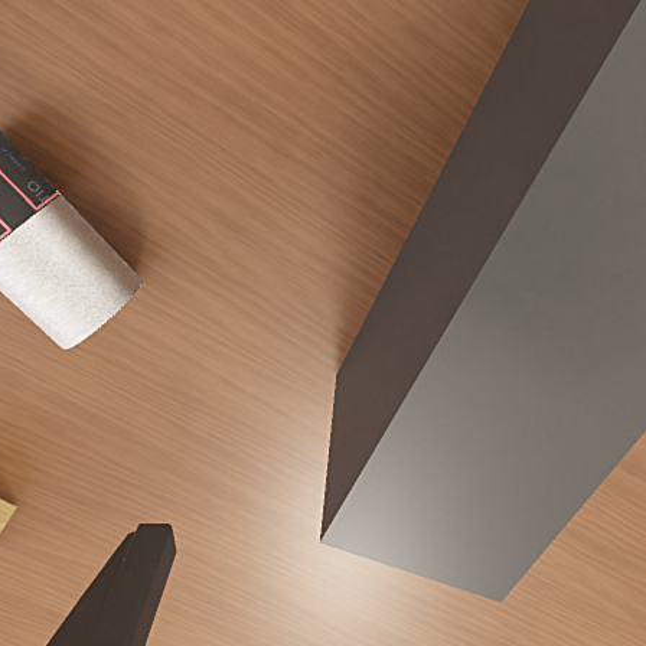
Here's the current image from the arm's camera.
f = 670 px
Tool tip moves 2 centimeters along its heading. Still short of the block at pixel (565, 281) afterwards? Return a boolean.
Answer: true
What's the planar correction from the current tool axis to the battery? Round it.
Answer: left by 11 centimeters; up by 3 centimeters
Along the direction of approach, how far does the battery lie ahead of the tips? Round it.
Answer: about 9 centimeters
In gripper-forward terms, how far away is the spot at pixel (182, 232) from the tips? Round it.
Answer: about 12 centimeters
